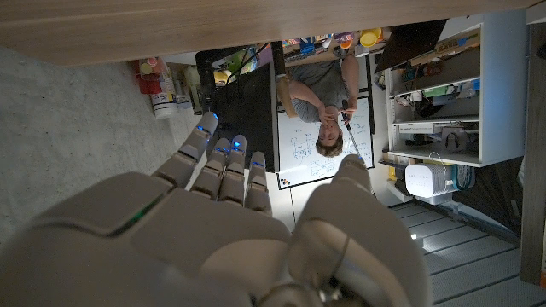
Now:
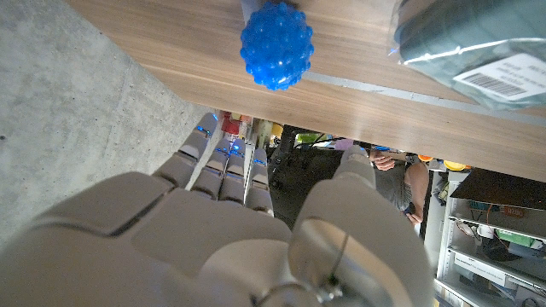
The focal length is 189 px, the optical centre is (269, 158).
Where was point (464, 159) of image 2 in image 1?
[366, 7]
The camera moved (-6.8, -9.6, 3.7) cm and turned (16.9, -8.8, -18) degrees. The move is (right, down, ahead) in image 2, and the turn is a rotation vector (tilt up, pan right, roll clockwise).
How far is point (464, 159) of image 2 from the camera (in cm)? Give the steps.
Same point in image 1: (366, 7)
Lens distortion: small, but non-square pixels can throw off triangulation
Estimated depth: about 41.0 cm
